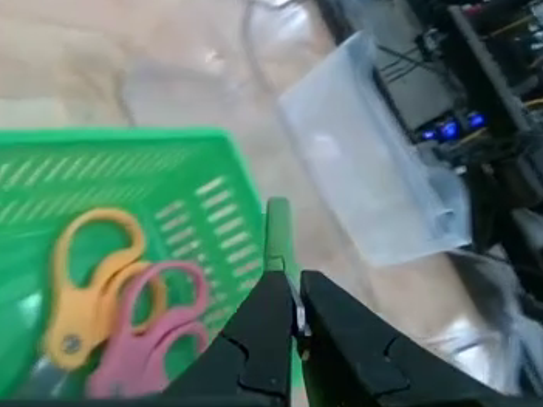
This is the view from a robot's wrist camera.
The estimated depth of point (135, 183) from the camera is 218 millimeters.
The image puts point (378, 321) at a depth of 81 millimeters.
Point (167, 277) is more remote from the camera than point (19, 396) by 66 millimeters.
